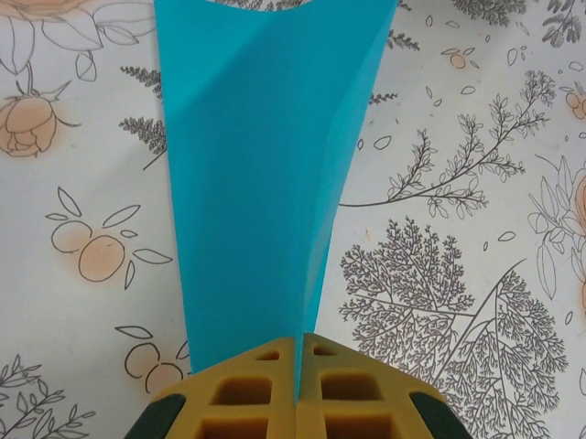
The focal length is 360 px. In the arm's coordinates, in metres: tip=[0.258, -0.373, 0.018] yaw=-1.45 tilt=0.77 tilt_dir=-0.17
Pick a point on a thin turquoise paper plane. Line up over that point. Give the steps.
Thin turquoise paper plane: pixel (265, 164)
Where the gripper would land: (286, 351)
Error right in the picture ≈ -0.007 m
Error up in the picture ≈ 0.056 m
Picture right, in the arm's axes = (cos(yaw), sin(yaw)) = (cos(-1.45), sin(-1.45)) = (0.121, -0.993)
Picture up, in the arm's axes = (-sin(yaw), cos(yaw)) = (0.993, 0.121)
Move = error right × picture right + error up × picture up = -0.007 × (0.121, -0.993) + 0.056 × (0.993, 0.121) = (0.055, 0.014) m
Goal = tip + move = (0.258, -0.373) + (0.055, 0.014) = (0.313, -0.359) m
Distance to move = √(0.055² + 0.014²) = 0.057 m
Lined up before the move (within 0.02 m)? 0.057 ≥ 0.02, so no
